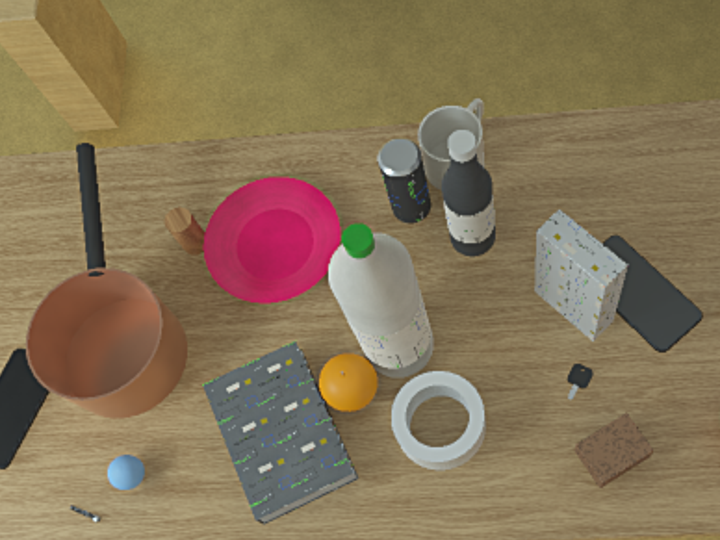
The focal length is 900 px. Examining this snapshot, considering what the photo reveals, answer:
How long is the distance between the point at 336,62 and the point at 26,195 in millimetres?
1170

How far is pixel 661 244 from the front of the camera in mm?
1139

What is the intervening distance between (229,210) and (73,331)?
25.8 cm

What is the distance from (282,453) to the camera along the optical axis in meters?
1.07

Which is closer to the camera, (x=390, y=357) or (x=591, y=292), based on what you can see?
(x=591, y=292)

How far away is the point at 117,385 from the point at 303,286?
10.61 inches

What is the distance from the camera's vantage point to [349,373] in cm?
107.1

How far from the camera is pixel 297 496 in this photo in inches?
41.38

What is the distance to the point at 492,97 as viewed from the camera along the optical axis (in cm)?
222.3

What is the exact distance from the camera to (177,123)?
92.30 inches

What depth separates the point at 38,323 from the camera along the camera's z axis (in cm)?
114.8

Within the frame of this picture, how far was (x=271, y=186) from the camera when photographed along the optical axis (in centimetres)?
125.0

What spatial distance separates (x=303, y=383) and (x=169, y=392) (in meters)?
0.18

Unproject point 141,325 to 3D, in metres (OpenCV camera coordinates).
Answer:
(-0.285, 0.074, 1.212)

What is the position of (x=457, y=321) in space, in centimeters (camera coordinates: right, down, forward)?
(12.4, 6.6, 114.4)
